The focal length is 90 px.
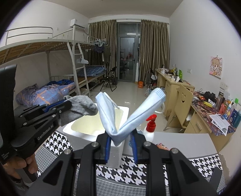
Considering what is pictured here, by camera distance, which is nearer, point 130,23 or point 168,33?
point 168,33

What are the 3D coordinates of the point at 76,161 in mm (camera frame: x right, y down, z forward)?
(-38, 50, 60)

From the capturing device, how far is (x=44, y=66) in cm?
162.9

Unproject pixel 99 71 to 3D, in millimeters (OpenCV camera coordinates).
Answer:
(-743, -1083, 3065)

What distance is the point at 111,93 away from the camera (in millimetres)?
2737

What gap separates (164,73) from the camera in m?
2.265

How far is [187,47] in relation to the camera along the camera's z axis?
1449 millimetres

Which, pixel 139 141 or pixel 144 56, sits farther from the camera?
pixel 144 56

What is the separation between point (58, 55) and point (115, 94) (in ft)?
6.962

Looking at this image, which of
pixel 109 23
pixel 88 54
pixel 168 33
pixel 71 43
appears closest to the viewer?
pixel 71 43

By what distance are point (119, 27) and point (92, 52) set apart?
1561 millimetres

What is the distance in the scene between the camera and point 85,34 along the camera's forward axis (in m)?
2.867

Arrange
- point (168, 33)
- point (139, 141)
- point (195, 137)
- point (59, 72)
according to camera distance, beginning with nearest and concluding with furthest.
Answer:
point (139, 141), point (195, 137), point (59, 72), point (168, 33)

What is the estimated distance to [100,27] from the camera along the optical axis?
2824 mm

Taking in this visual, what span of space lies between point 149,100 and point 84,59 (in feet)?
6.474

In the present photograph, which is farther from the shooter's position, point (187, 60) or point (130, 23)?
point (130, 23)

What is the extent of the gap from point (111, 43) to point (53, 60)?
7.456 feet

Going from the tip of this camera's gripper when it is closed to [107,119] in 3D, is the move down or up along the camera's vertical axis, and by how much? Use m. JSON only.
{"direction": "up", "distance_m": 0.018}

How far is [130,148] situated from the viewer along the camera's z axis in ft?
1.165

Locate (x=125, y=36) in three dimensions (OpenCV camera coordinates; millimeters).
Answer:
(204, -2687, 3014)

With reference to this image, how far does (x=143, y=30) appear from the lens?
8.599 ft

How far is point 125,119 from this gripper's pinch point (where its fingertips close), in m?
0.153

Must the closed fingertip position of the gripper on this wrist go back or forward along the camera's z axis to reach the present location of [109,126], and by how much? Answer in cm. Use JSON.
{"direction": "back", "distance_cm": 3.2}

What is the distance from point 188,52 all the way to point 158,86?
1334 millimetres

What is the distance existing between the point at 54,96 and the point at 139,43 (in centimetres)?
332.5

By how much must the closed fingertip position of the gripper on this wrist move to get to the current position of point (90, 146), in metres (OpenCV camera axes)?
(-0.027, 0.002, -0.057)

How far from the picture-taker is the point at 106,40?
3.040 metres
